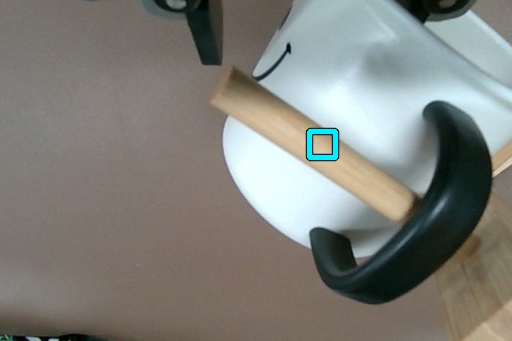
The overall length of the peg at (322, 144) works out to 2.2 inches.
